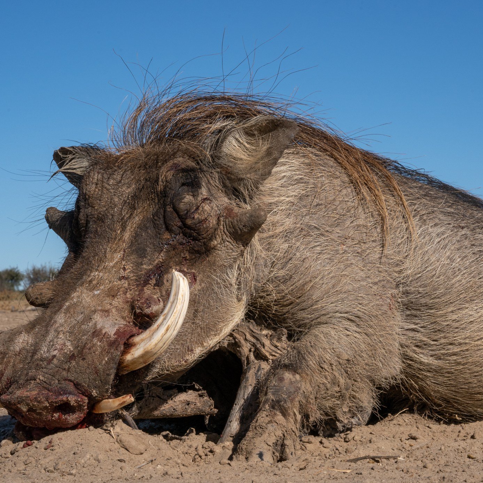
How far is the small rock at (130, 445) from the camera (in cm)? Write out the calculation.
Edges: (120, 434), (144, 452)
Actual size ≈ 12.9 cm
Size in pixels = √((144 − 120)² + (452 − 434)²) = 30 px
Focal length ≈ 670 px
Depth = focal length × actual size ÷ size in pixels = 670 × 12.9 ÷ 30 = 288.1 cm
